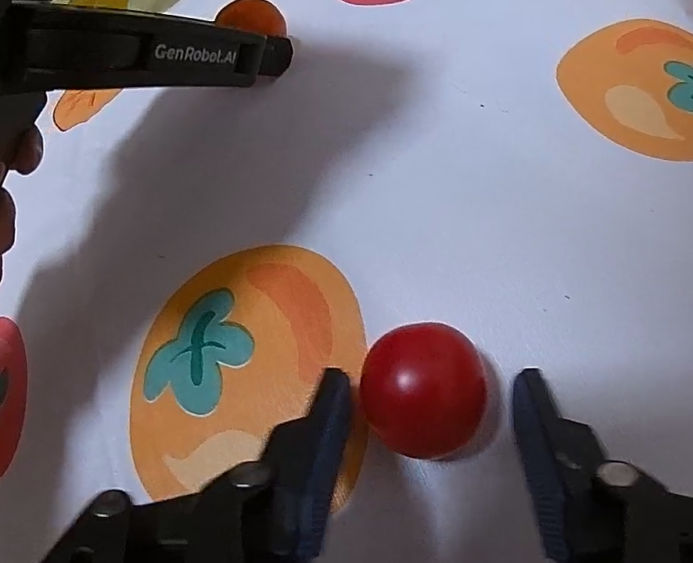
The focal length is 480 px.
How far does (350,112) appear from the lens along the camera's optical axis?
19.2 centimetres

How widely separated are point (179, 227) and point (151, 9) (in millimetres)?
698

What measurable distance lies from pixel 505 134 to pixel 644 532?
14.5 centimetres

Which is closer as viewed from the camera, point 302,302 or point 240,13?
point 302,302

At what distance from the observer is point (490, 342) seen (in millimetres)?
134

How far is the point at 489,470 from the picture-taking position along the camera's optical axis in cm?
11.9

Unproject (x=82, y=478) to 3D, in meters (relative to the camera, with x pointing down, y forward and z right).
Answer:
(0.076, 0.155, -0.105)

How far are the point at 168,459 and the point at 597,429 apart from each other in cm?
13.5

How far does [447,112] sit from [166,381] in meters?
0.146

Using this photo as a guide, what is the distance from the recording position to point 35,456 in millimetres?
167

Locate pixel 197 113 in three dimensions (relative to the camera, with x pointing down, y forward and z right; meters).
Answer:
(-0.083, 0.225, -0.078)

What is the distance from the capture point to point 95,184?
0.745ft

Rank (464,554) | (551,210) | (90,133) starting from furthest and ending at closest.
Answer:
(90,133) → (551,210) → (464,554)

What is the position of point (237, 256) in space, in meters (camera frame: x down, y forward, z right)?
(-0.009, 0.176, -0.041)

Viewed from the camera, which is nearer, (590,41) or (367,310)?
(367,310)

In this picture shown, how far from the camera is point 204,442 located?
14.7cm

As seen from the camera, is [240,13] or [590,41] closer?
[590,41]

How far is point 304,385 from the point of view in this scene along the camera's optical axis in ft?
0.479

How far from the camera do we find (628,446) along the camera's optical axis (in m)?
0.109

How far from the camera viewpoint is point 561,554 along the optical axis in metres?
0.066

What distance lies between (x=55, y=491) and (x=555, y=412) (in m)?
0.187

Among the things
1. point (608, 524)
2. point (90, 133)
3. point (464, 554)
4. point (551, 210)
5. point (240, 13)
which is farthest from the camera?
point (90, 133)

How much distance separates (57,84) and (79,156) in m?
0.170
